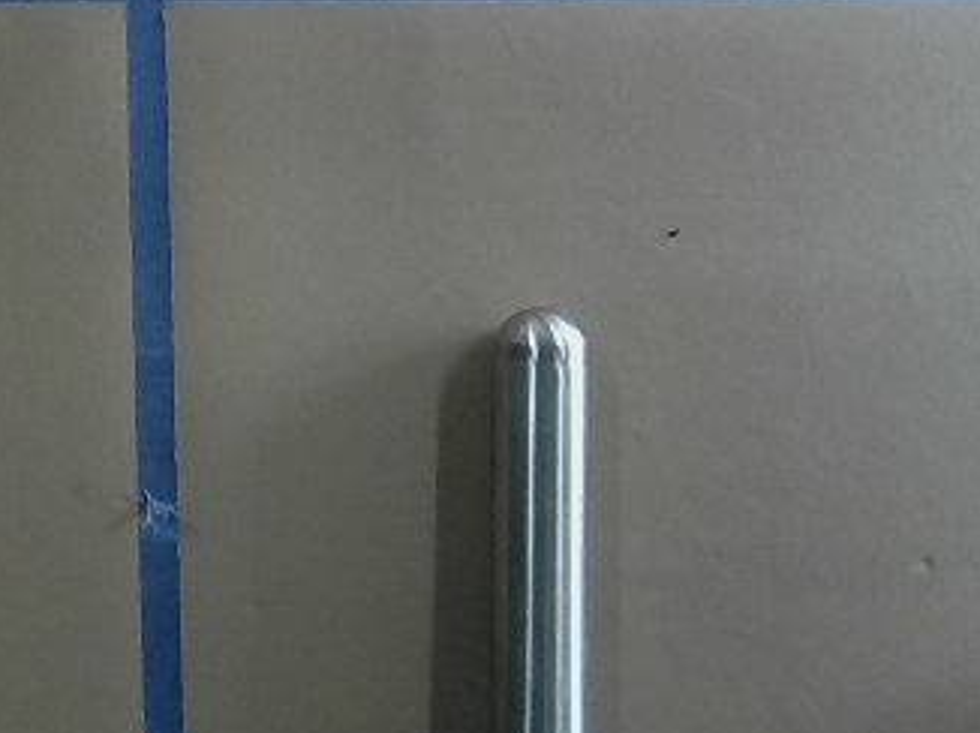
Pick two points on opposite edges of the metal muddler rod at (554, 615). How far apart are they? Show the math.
Actual size: about 2.1 cm
Edges: (500, 615), (584, 615)
Size in pixels = 584 - 500 = 84 px
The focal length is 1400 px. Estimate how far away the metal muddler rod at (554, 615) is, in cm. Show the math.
Distance = focal length * actual size / size in pixels = 1400 * 2.1 / 84 = 35.0 cm
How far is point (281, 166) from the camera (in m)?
0.35
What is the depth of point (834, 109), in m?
0.37
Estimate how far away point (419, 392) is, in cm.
36.0
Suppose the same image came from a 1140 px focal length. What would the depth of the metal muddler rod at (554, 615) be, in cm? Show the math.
Distance = focal length * actual size / size in pixels = 1140 * 2.1 / 84 = 28.5 cm
